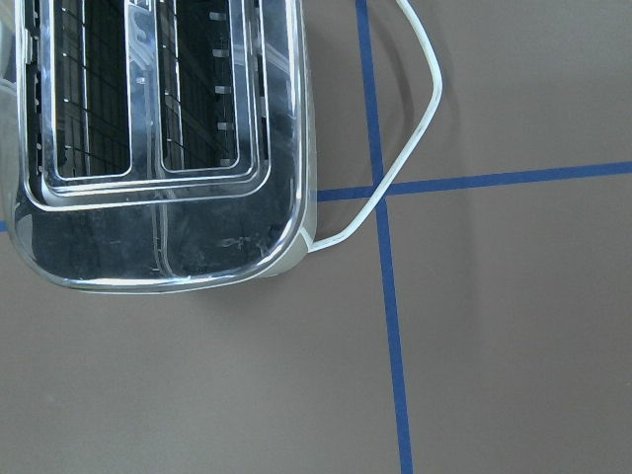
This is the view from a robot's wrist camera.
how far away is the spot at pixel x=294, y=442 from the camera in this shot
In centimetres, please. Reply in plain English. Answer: I'd say 39.1 cm.
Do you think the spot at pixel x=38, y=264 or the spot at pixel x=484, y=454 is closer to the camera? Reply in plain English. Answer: I'd say the spot at pixel x=38, y=264.
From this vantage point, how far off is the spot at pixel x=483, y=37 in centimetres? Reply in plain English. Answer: Somewhere near 40.2 cm.
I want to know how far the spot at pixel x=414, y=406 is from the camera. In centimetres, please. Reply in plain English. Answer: 38.9 cm or so.
